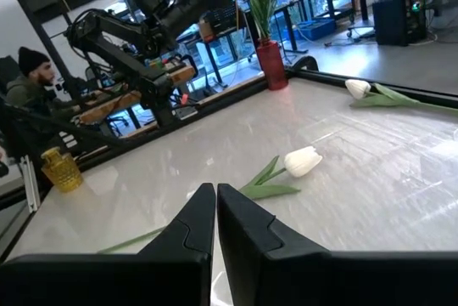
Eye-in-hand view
[request] If the image were mirrored left-to-right, which side would the red vase @ (x=268, y=52) be on relative to the yellow vase @ (x=61, y=170), left or right?
[reply] left
[request] If the wrist camera were rolled a half turn about its viewing axis before the shot, which side of the red vase @ (x=268, y=52) would the yellow vase @ (x=61, y=170) appear on, left or right?
[reply] right
[request] If the photo were flipped upside down, which of the red vase @ (x=268, y=52) or the yellow vase @ (x=61, y=170) would end up nearer the bottom edge?
[reply] the red vase
